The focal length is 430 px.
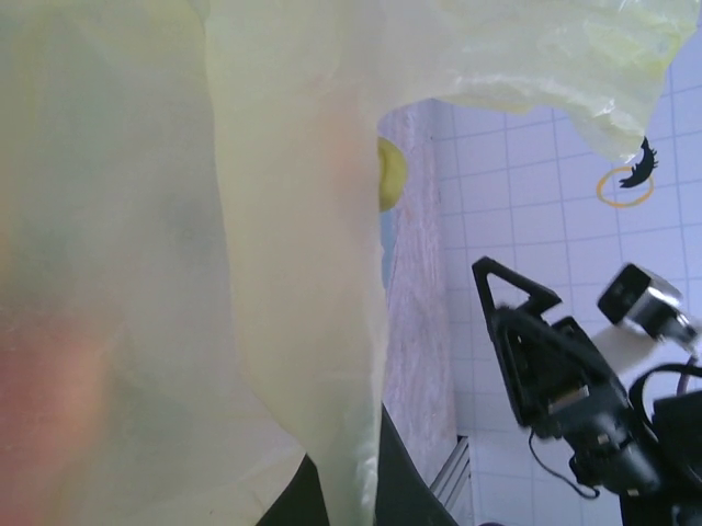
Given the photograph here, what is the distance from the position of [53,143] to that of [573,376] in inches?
12.08

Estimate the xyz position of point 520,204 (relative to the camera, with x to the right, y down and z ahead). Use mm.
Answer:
(304, -108, 764)

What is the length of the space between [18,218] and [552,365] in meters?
0.293

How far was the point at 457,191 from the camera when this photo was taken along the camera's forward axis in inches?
31.91

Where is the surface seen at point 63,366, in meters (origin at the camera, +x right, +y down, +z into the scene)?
(-0.130, 0.046, 0.193)

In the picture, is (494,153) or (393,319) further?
(494,153)

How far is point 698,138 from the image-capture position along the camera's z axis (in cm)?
64.8

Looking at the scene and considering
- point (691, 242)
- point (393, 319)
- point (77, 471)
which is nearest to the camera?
point (77, 471)

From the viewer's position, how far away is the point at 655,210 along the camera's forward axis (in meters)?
0.674

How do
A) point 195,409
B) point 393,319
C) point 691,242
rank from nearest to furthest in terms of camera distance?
1. point 195,409
2. point 393,319
3. point 691,242

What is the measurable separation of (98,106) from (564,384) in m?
0.307

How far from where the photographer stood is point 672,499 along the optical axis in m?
0.304

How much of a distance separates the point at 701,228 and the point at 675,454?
1.685 ft

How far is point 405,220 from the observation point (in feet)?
1.986

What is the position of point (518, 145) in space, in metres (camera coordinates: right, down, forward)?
(0.301, -0.214, 0.764)

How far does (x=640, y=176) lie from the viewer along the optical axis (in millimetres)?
683

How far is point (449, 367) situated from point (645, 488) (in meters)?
0.452

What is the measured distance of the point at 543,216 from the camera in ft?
2.450

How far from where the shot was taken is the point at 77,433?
197mm

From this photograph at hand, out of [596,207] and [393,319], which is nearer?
[393,319]

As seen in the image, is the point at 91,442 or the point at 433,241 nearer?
the point at 91,442

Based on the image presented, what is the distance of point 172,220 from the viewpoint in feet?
0.834

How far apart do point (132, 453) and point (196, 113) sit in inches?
8.02
